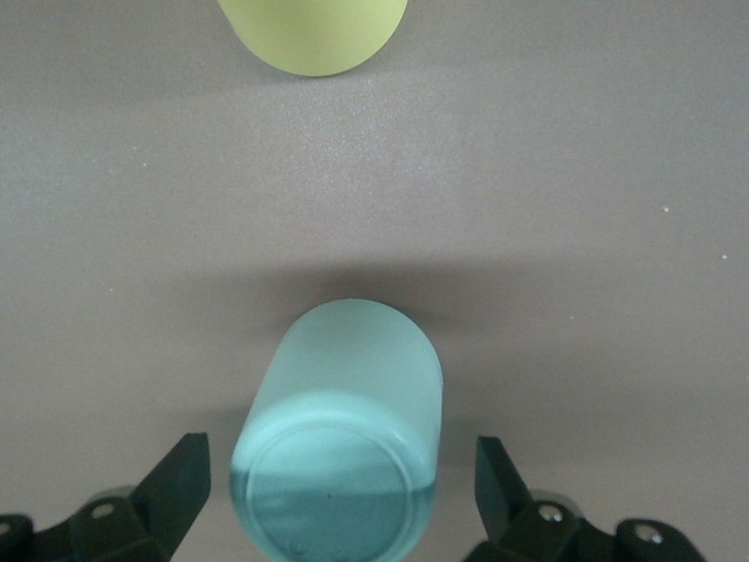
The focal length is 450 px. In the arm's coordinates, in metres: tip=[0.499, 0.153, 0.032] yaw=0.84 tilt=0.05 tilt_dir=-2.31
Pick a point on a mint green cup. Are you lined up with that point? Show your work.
Mint green cup: pixel (339, 434)
Where the gripper would land: (347, 447)
Error right in the picture ≈ 0.004 m
Error up in the picture ≈ 0.027 m
Picture right, in the arm's axes = (cos(yaw), sin(yaw)) = (cos(0.84), sin(0.84)) = (0.667, 0.745)
Picture up, in the arm's axes = (-sin(yaw), cos(yaw)) = (-0.745, 0.667)
Move = error right × picture right + error up × picture up = 0.004 × (0.667, 0.745) + 0.027 × (-0.745, 0.667) = (-0.017, 0.021) m
Target = tip + move = (0.499, 0.153) + (-0.017, 0.021) = (0.482, 0.174) m
Length of the move = √((-0.017)² + 0.021²) = 0.027 m
Lined up (within 0.02 m)? 0.027 ≥ 0.02, so no
